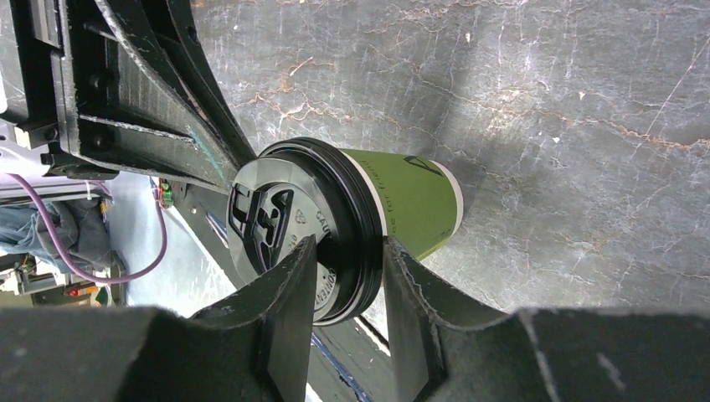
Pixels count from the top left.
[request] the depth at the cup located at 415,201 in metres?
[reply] 0.180 meters
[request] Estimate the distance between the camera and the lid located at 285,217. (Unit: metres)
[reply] 0.155 meters
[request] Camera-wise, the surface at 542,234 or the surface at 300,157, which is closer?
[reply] the surface at 300,157
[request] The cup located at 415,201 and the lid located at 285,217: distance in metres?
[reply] 0.066 meters
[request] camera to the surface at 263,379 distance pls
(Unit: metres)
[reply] 0.061 meters
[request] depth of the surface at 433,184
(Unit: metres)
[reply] 0.202 meters
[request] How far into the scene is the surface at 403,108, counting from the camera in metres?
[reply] 0.252 meters
